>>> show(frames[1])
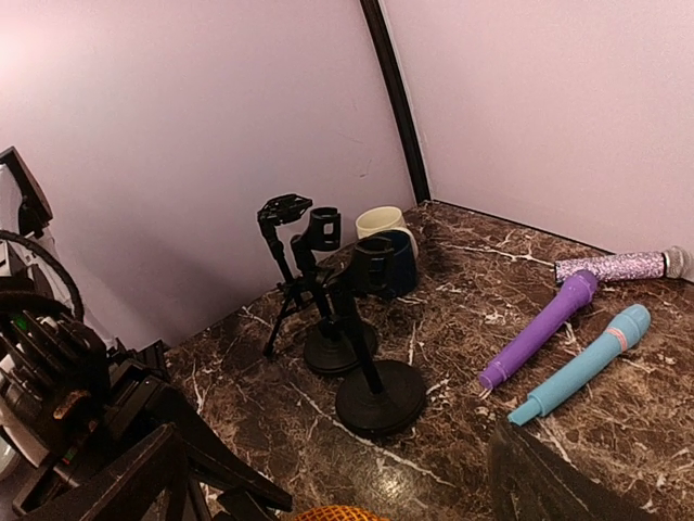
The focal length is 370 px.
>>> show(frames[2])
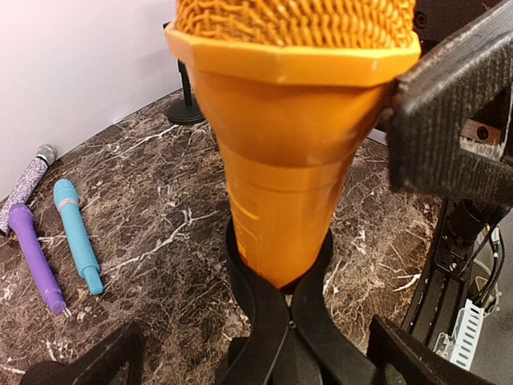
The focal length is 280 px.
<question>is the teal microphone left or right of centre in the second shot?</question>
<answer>left</answer>
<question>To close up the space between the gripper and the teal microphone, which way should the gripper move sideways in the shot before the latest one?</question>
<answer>right</answer>
